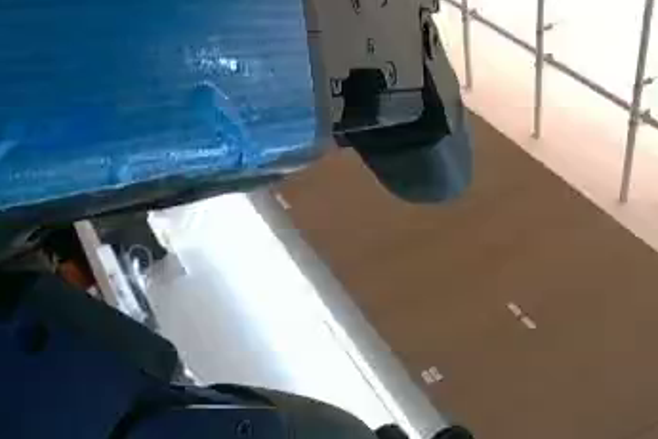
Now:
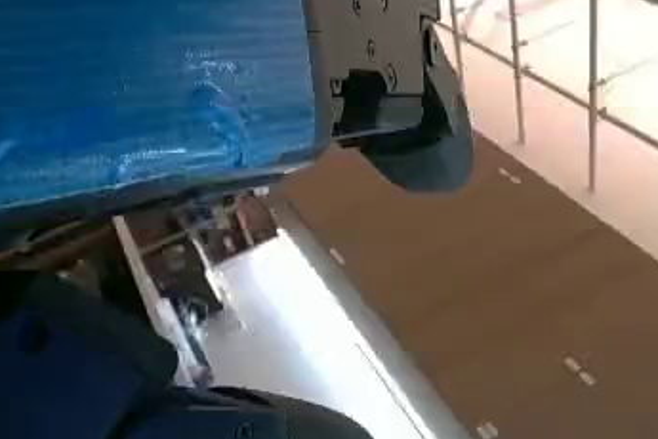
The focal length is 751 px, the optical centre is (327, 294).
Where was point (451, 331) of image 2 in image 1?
[396, 276]
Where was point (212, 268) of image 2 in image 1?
[155, 213]
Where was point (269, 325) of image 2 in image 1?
[214, 271]
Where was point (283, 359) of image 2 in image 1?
[228, 306]
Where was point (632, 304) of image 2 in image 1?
[573, 250]
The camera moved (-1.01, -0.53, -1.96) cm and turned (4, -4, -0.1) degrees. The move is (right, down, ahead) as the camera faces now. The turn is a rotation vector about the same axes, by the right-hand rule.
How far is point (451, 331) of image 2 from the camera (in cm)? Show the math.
Same point in image 1: (396, 276)
Lens distortion: small
With the camera's turn undone = (396, 276) rotated by (-4, 4, 0.1) degrees = (449, 329)
Parallax in x = 449 - 451 = -2 px, too small to triangulate
Depth ≈ 249.1 cm
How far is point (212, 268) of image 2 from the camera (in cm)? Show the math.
Same point in image 1: (155, 213)
Lens distortion: small
With the camera's turn undone = (155, 213) rotated by (-4, 4, 0.1) degrees = (210, 266)
Parallax in x = 210 - 212 = -2 px, too small to triangulate
Depth ≈ 349.4 cm
